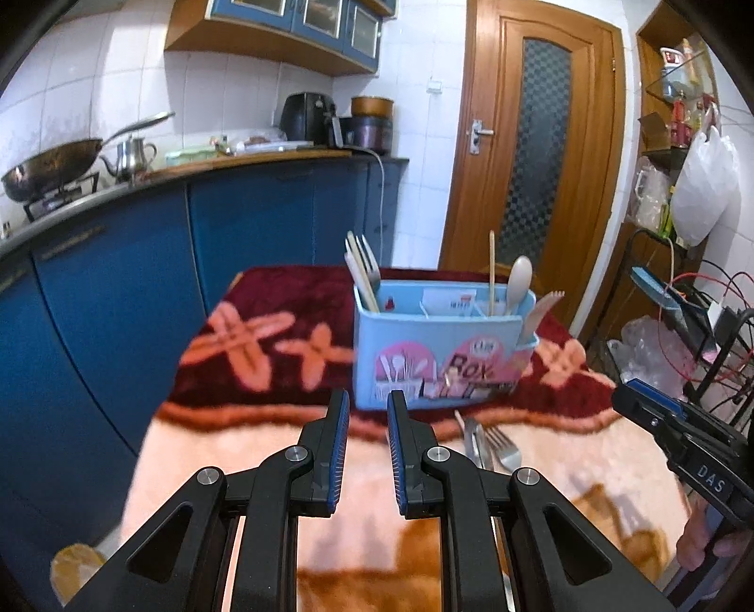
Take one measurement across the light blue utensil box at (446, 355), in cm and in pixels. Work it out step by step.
Real span ≈ 12.6 cm
Edge pixels: (446, 282), (446, 407)
Span in pixels = 407 - 282 = 125 px
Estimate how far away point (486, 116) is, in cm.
104.6
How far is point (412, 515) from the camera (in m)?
0.065
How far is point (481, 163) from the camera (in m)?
1.182
